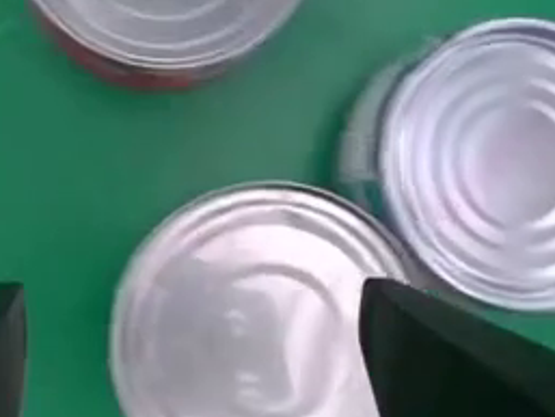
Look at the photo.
What's the camera depth reading for the plain-lidded tin located at (x=258, y=346)? 7.7 in
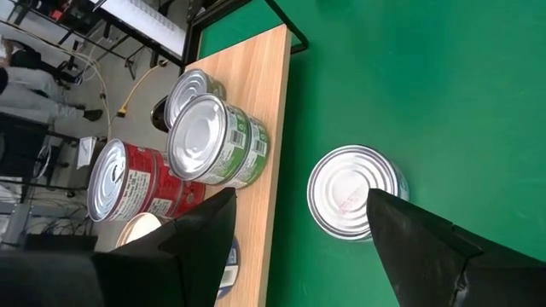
What's the camera depth reading for the silver-lidded tin located at (x=351, y=192)? 9.3 in
